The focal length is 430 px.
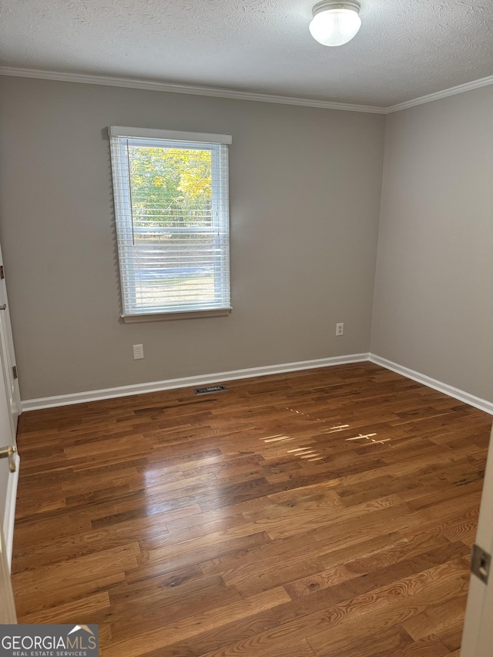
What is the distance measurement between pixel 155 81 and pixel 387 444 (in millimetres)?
3073

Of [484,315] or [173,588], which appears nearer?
[173,588]

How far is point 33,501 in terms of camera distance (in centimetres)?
225

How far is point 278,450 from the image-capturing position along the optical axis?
2.77m

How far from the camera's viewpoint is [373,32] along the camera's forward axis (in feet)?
7.62

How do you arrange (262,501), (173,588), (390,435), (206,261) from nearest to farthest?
(173,588) < (262,501) < (390,435) < (206,261)

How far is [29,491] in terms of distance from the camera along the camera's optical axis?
233 cm

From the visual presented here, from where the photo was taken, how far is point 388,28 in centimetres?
227

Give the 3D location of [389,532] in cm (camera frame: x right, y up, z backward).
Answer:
(68, -96, -203)

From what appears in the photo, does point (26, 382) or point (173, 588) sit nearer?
point (173, 588)

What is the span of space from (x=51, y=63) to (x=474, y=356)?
3683 millimetres

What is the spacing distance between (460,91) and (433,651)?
3580 mm

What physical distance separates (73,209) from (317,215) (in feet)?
6.93

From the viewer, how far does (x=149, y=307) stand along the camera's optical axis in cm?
356

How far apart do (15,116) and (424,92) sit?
3.10 m

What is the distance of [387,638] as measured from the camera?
1.51 metres

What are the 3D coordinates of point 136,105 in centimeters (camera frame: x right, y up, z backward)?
(-82, 167, -322)

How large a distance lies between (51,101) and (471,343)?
3.60 meters

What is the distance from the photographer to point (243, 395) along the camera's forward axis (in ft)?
11.9

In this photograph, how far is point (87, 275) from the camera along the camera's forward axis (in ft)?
10.9

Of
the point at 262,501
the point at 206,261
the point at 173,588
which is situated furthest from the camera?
the point at 206,261

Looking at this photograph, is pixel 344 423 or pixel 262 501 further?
pixel 344 423

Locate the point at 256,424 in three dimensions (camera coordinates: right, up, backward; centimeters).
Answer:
(8, -70, -313)
